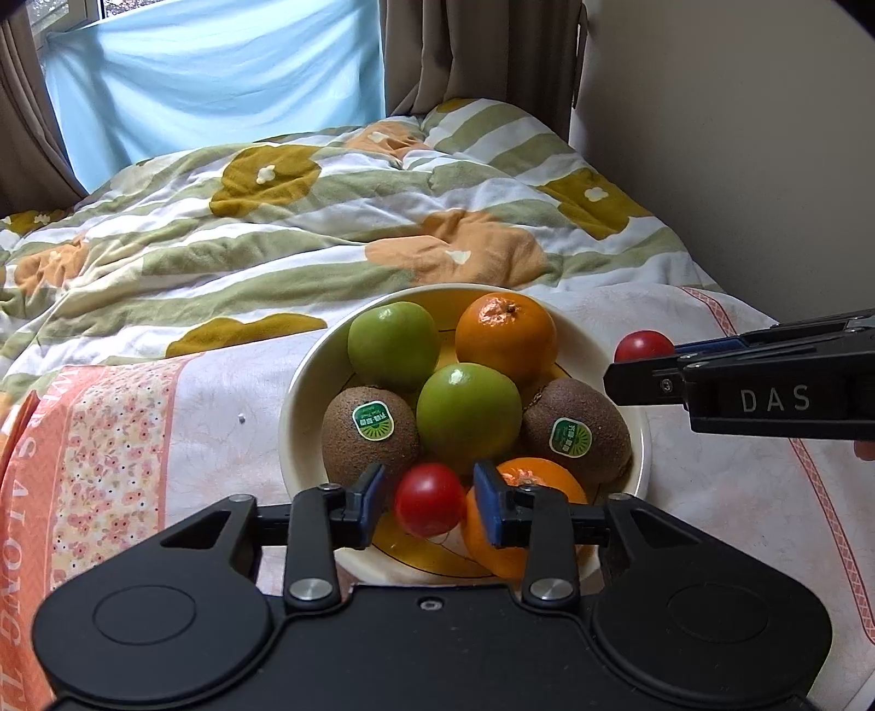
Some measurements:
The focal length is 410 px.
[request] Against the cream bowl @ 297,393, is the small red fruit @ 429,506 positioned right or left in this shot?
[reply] right
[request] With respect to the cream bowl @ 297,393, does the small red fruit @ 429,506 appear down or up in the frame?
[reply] down
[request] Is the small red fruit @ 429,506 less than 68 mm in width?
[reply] yes
